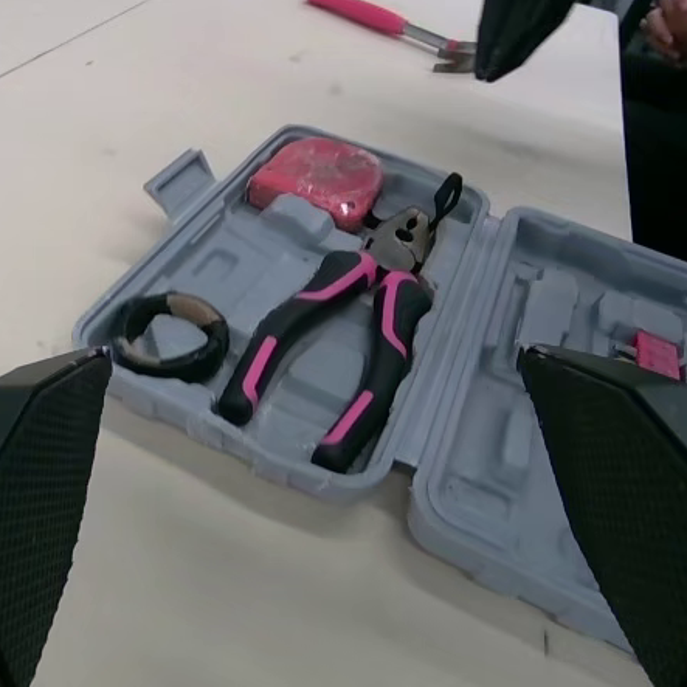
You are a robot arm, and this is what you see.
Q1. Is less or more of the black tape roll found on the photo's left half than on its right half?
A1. More.

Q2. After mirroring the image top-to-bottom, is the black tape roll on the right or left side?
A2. Left.

